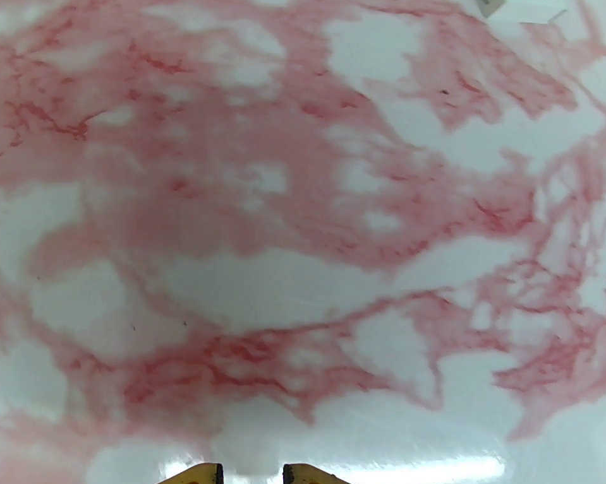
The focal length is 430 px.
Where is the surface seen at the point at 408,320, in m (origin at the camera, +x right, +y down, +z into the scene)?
(0.030, 0.021, 0.116)

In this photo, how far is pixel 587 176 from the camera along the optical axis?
0.398 feet

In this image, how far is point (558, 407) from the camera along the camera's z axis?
4.85 inches

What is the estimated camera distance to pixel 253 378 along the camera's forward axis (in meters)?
0.112

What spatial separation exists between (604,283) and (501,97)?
7.5cm

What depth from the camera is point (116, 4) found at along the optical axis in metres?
0.105

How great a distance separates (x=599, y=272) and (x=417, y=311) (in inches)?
3.00

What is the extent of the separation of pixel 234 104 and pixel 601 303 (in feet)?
0.460

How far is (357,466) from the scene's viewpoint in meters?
0.116

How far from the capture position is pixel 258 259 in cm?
11.1

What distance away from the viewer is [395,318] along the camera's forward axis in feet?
0.378

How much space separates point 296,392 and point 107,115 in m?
0.093

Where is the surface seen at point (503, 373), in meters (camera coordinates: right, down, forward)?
(0.065, 0.040, 0.120)

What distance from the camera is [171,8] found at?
10.6cm

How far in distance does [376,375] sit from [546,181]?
0.082 meters

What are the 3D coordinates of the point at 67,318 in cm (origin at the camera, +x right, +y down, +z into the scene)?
(-6.6, 2.1, 10.6)

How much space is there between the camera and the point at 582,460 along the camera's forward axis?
0.415ft

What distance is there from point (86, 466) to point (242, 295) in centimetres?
7.6
